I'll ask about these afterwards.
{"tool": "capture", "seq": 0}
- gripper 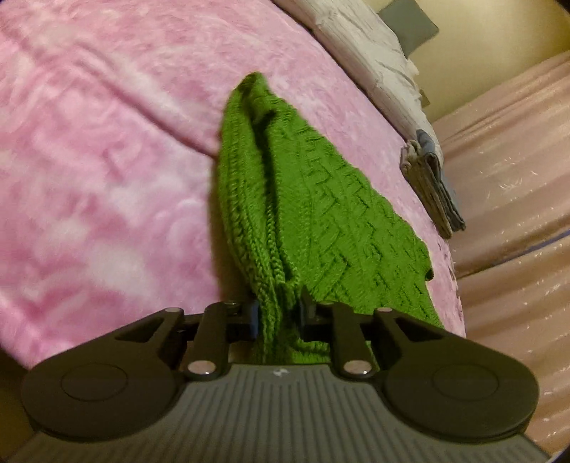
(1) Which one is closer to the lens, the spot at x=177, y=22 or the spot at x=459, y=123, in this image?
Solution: spot at x=177, y=22
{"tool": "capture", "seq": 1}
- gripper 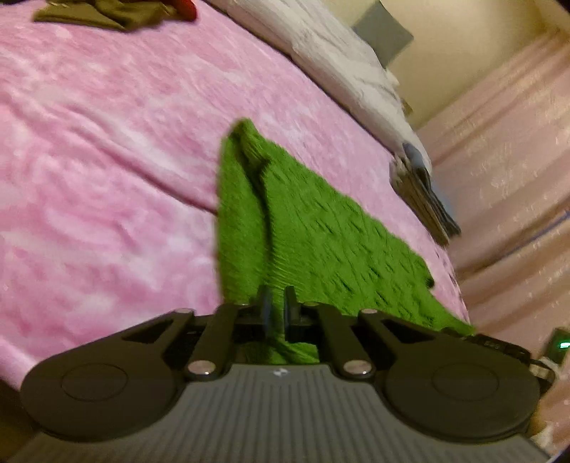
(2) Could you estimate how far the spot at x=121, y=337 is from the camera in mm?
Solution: 69
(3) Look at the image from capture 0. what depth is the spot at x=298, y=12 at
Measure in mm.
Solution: 637
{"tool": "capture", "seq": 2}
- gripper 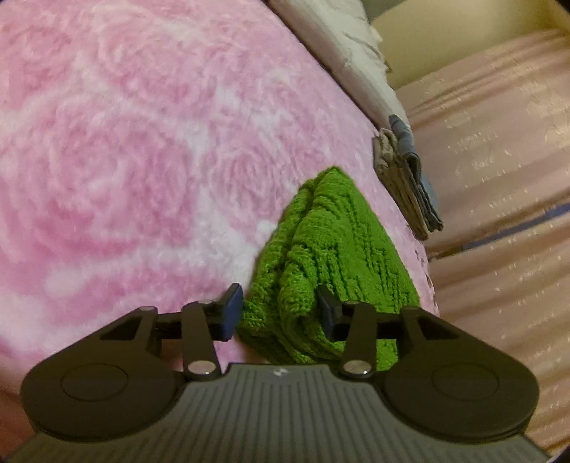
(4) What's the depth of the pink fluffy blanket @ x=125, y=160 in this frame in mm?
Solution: 134
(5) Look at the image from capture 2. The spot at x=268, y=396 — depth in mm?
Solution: 52
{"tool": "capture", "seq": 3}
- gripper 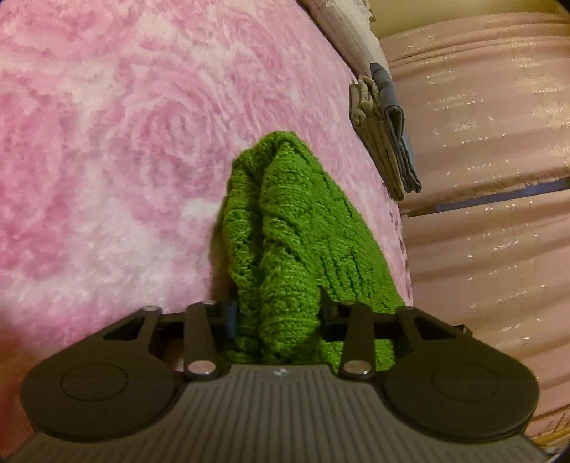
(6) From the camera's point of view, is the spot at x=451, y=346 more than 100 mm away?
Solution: no
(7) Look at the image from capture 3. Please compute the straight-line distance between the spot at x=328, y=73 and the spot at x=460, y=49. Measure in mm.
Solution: 1487
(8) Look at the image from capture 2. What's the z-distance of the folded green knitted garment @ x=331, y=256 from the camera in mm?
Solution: 185
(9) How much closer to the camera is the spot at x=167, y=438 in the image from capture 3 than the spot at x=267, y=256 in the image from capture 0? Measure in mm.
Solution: 111
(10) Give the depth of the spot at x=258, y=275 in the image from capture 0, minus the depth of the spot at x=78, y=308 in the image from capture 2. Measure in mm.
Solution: 53
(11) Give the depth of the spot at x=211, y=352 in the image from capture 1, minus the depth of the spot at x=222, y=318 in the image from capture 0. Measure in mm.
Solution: -23
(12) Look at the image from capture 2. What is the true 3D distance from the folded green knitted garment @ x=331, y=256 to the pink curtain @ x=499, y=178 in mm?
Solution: 1480
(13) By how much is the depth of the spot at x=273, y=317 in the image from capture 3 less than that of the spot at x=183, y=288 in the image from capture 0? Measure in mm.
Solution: 25
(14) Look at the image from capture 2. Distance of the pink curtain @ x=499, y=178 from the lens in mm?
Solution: 1069
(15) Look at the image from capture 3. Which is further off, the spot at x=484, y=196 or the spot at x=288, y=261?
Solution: spot at x=484, y=196
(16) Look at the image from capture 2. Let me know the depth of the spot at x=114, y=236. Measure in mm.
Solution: 115
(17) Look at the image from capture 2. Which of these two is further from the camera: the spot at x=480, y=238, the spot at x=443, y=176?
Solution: spot at x=443, y=176
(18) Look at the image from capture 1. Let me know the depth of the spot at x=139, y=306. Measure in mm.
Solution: 130
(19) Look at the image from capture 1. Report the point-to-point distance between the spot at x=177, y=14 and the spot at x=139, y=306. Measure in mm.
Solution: 556
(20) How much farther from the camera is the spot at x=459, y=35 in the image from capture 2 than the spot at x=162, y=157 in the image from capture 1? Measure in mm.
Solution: 1058
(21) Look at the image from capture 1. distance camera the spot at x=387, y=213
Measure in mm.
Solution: 576
